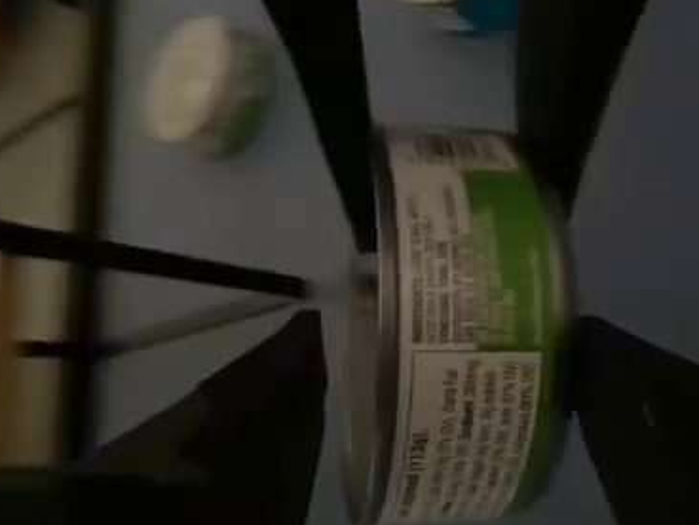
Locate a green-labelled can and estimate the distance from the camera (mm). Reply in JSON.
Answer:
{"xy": [458, 322], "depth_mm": 97}

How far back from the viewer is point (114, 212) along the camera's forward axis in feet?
1.49

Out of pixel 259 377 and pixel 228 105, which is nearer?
pixel 259 377

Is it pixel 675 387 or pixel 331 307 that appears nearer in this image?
pixel 675 387

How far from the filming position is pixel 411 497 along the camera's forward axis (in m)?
0.11

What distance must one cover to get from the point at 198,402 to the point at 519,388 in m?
0.05

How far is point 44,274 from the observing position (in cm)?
47.1

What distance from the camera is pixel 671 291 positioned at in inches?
8.11

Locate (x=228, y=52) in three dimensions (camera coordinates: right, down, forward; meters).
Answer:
(-0.067, -0.117, 0.345)

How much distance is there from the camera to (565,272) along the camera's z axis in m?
0.10

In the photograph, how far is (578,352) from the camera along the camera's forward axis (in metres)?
0.10

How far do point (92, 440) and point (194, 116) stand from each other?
0.23 meters

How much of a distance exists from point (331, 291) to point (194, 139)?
12.7 cm

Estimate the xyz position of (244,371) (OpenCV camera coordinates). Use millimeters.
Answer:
(-14, 14, 82)

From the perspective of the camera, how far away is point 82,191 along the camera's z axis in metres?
0.47

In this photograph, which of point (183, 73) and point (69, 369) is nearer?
point (183, 73)

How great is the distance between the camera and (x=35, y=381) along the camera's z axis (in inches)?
16.85

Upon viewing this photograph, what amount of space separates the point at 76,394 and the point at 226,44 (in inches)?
9.88
